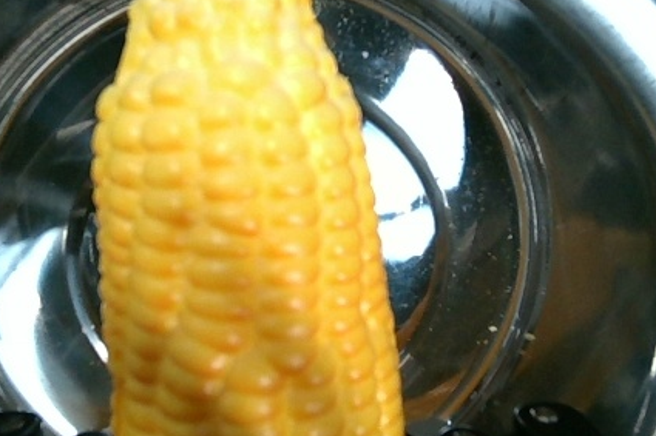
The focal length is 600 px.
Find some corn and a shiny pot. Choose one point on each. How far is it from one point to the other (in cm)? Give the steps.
Corn: pixel (240, 253), depth ≈ 8.7 cm
Shiny pot: pixel (602, 99), depth ≈ 13.5 cm
Difference across the image ≈ 8.0 cm
Depth difference = 13.5 - 8.7 = 4.8 cm
Distance = √(difference across the image² + depth difference²) = √(8.0² + 4.8²) = 9.3 cm
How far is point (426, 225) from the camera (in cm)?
20.5
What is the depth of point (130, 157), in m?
0.088
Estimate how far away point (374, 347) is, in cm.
10.0
